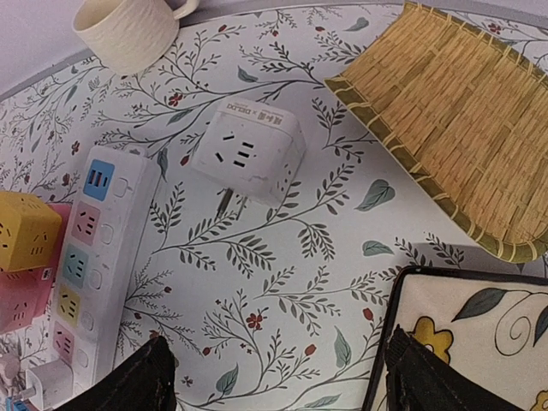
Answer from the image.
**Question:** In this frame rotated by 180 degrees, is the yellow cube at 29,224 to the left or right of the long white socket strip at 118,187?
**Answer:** Right

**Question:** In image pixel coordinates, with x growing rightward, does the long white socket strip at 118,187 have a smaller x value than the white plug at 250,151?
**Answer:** Yes

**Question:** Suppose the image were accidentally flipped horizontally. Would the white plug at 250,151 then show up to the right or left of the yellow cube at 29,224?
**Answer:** Left

